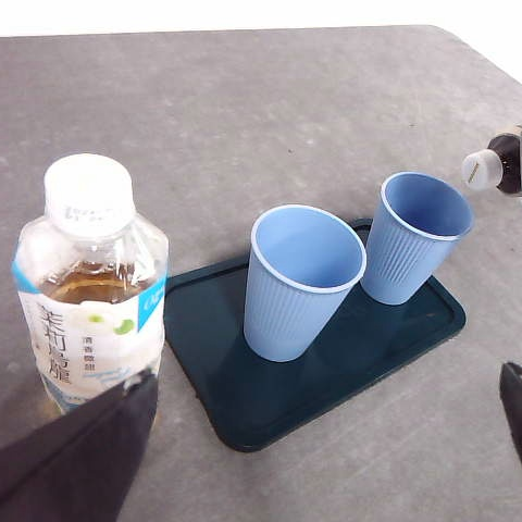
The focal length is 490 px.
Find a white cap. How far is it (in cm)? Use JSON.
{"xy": [86, 185], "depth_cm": 18.6}
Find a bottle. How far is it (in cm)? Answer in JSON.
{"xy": [90, 260], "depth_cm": 20.1}
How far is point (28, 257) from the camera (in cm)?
20.0
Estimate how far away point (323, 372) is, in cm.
40.5
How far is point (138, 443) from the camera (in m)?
0.112
